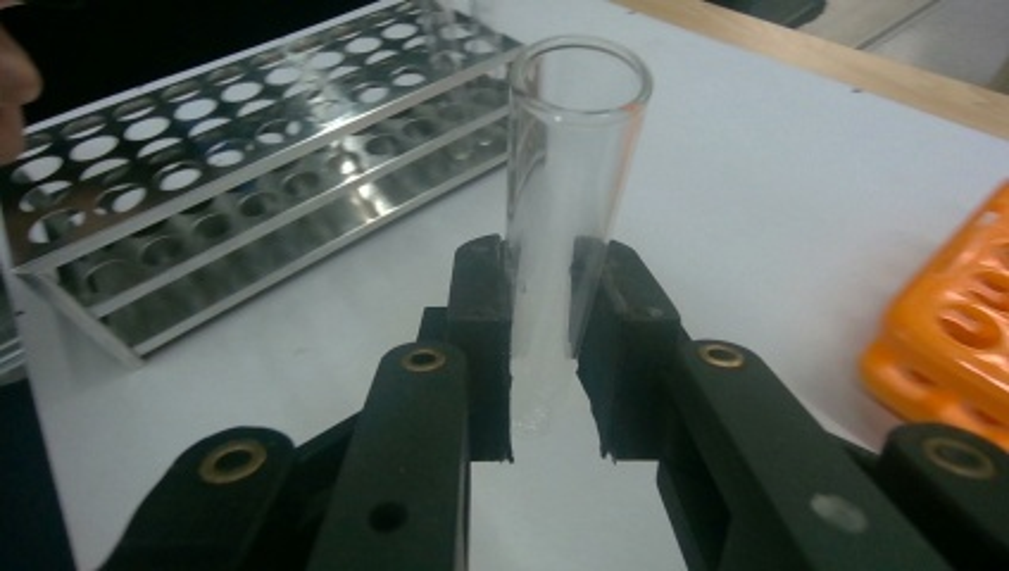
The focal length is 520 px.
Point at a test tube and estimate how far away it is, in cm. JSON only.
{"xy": [579, 79], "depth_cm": 6.9}
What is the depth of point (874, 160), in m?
0.307
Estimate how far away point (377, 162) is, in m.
0.266
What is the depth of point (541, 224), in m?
0.073
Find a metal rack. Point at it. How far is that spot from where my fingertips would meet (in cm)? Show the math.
Where the fingertips would meet: at (544, 315), depth: about 11.2 cm
Metal rack: at (184, 196), depth: about 21.1 cm
Ahead = object depth - fingertip depth = 21.1 - 11.2 = 9.9 cm
Right of the fingertips: about -14.0 cm
Down from the fingertips: about -4.3 cm
Distance = sqrt(ahead^2 + right^2 + down^2) = sqrt(9.9^2 + (-14.0)^2 + (-4.3)^2) = 17.7 cm
